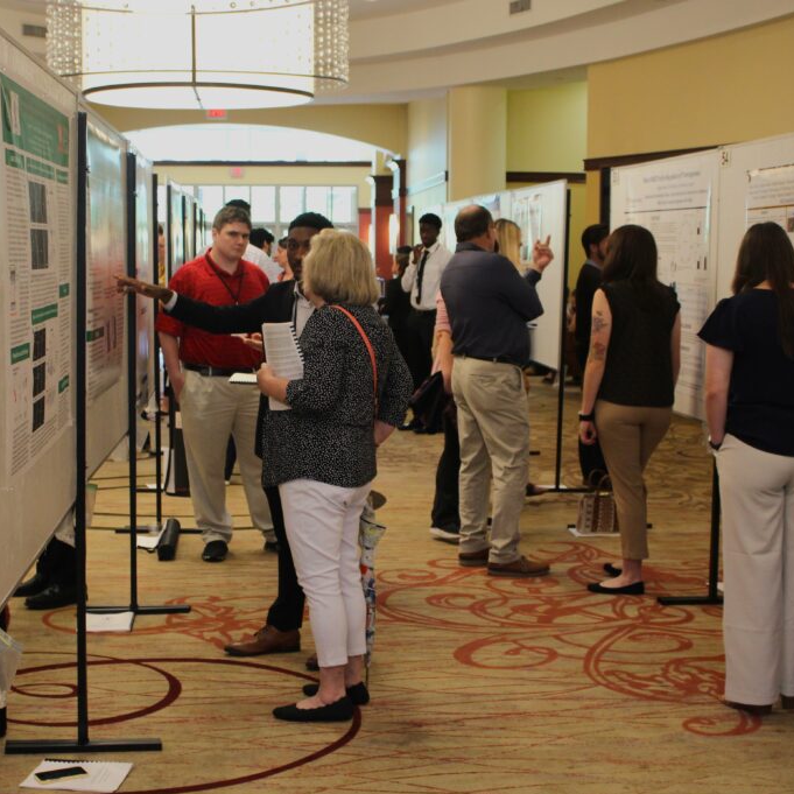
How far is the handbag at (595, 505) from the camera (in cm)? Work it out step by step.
Opposite edges: (605, 475), (605, 535)
True size ~ 31.3 cm
Size in the image = 535 - 475 = 60 px
Focal length ~ 1200 px
Distance from the camera = focal length * true size / size in the image = 1200 * 31.3 / 60 = 626.0 cm
